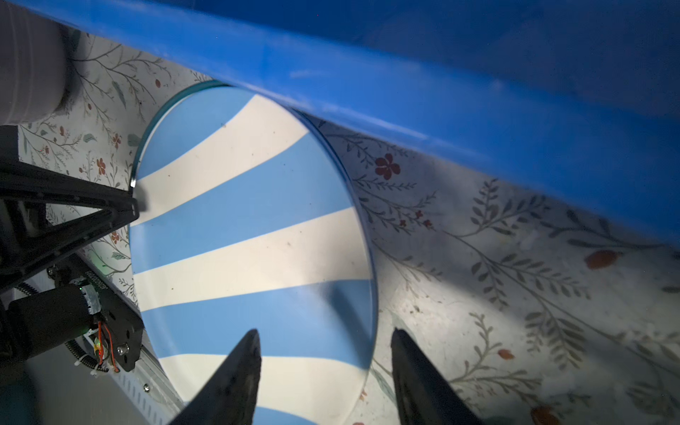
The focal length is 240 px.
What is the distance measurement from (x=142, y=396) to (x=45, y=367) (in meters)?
0.332

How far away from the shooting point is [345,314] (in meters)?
0.105

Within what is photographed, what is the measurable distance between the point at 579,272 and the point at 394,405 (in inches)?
4.92

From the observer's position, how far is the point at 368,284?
0.097 metres

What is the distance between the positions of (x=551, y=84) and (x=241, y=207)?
155 millimetres

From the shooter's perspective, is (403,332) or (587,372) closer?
(403,332)

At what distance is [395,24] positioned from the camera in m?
0.123

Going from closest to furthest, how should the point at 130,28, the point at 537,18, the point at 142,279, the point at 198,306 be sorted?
1. the point at 130,28
2. the point at 537,18
3. the point at 198,306
4. the point at 142,279

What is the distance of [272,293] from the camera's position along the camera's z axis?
0.128m

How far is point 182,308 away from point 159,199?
0.075 m

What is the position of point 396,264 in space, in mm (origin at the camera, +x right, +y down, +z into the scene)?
(41, 32, 143)

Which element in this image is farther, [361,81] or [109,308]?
[109,308]

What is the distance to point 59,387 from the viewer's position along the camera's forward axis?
415 millimetres

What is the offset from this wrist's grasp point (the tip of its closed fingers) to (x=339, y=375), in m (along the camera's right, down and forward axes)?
(0.006, 0.021, 0.014)

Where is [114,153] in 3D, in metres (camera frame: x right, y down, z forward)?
(-0.234, -0.056, 0.261)

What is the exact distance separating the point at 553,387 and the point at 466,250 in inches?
2.83

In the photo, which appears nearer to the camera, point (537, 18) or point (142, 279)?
point (537, 18)

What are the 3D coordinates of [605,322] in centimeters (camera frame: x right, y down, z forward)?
(12.4, 4.8, 10.6)

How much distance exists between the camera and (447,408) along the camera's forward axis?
0.058 m

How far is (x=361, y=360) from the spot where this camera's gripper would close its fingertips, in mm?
20

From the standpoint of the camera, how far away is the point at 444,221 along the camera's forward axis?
5.10 inches

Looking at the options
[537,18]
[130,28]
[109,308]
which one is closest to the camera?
[130,28]

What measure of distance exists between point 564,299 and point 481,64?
110mm

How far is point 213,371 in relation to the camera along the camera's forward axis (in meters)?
0.159

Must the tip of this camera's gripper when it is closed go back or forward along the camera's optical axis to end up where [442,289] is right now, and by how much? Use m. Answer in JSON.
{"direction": "forward", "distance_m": 0.039}

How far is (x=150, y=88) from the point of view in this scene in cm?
22.3

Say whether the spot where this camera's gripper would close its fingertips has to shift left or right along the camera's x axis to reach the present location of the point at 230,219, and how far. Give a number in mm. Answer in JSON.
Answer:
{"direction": "left", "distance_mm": 56}
